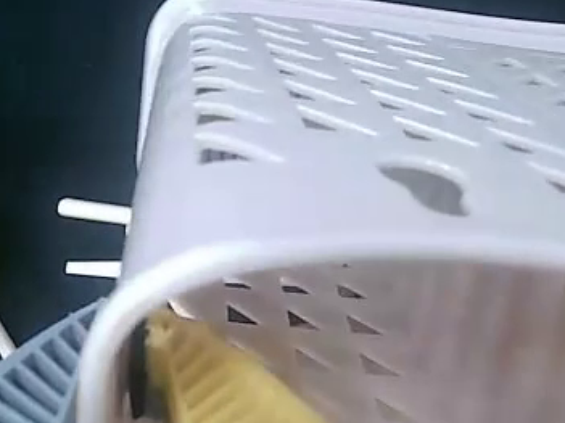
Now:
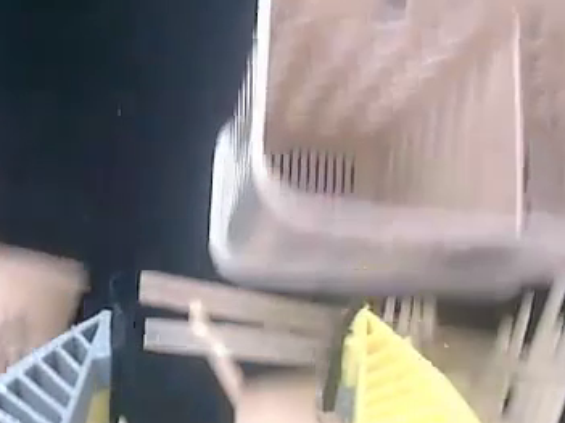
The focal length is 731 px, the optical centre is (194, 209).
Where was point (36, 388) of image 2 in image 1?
on the gripper
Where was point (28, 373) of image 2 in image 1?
on the gripper
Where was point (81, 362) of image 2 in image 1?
on the gripper
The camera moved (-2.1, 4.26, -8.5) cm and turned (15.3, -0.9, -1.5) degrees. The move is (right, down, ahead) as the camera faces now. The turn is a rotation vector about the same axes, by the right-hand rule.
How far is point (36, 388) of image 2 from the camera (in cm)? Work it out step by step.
Same point in image 1: it moves with the camera, so can't triangulate
Estimated depth ≈ 10.2 cm
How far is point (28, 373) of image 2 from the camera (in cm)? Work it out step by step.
Same point in image 1: it moves with the camera, so can't triangulate
Estimated depth ≈ 10.8 cm
